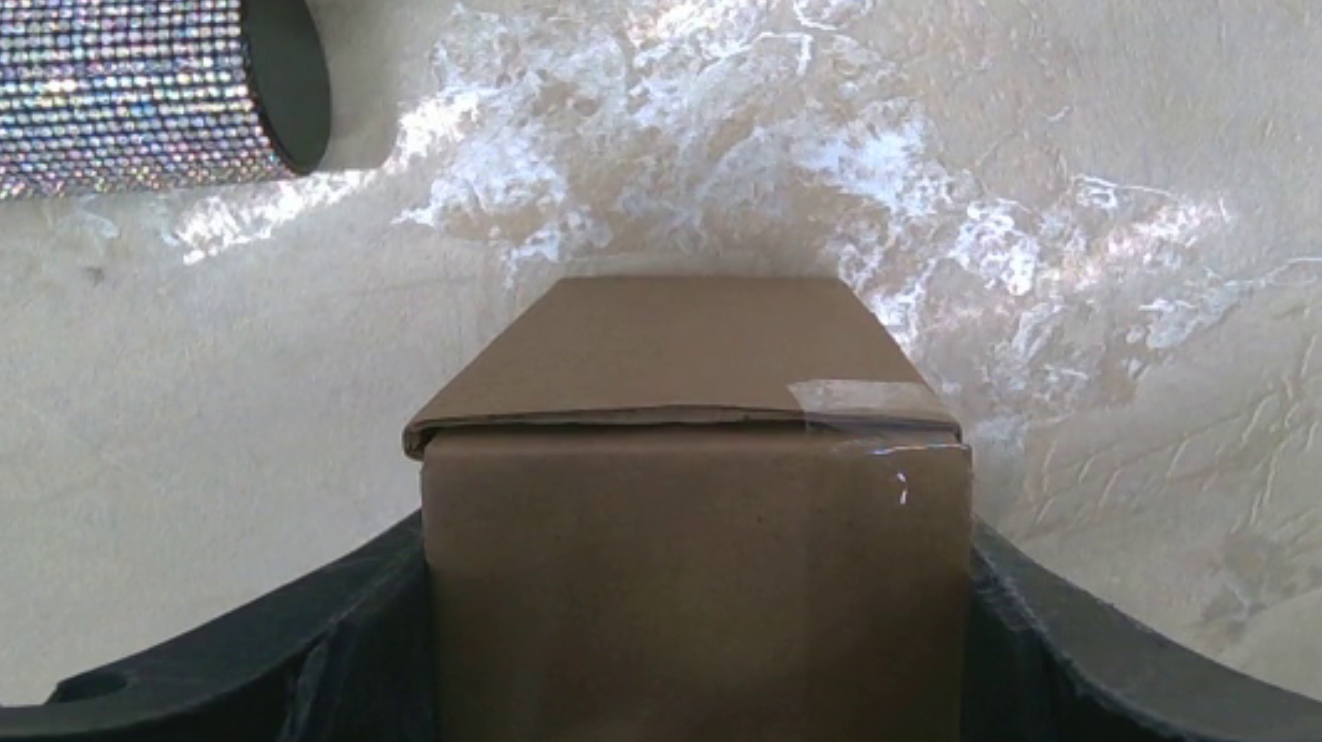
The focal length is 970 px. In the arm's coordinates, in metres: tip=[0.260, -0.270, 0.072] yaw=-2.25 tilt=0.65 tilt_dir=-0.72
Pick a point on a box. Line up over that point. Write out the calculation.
Box: at (685, 373)
Going straight down, the gripper lands at: (709, 502)
Gap right in the picture: about -0.002 m
Gap up in the picture: about 0.025 m
Picture right, in the arm's axes = (cos(yaw), sin(yaw)) = (cos(-2.25), sin(-2.25)) = (-0.628, -0.778)
Picture up, in the arm's axes = (-sin(yaw), cos(yaw)) = (0.778, -0.628)
Move = gap right * picture right + gap up * picture up = -0.002 * (-0.628, -0.778) + 0.025 * (0.778, -0.628) = (0.021, -0.014) m
Goal = tip + move = (0.260, -0.270) + (0.021, -0.014) = (0.281, -0.284) m
Length of the move = sqrt(0.021^2 + (-0.014)^2) = 0.025 m
Lined up before the move (within 0.02 m)? 0.025 >= 0.02, so no
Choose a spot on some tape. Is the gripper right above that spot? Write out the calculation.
Tape: at (859, 403)
Going straight down, the gripper lands at: (709, 502)
Gap right in the picture: about 0.018 m
Gap up in the picture: about 0.024 m
Picture right, in the arm's axes = (cos(yaw), sin(yaw)) = (cos(-2.25), sin(-2.25)) = (-0.628, -0.778)
Picture up, in the arm's axes = (-sin(yaw), cos(yaw)) = (0.778, -0.628)
Move = gap right * picture right + gap up * picture up = 0.018 * (-0.628, -0.778) + 0.024 * (0.778, -0.628) = (0.007, -0.029) m
Goal = tip + move = (0.260, -0.270) + (0.007, -0.029) = (0.267, -0.299) m
Length of the move = sqrt(0.007^2 + (-0.029)^2) = 0.030 m
Lined up (within 0.02 m)? 0.030 >= 0.02, so no
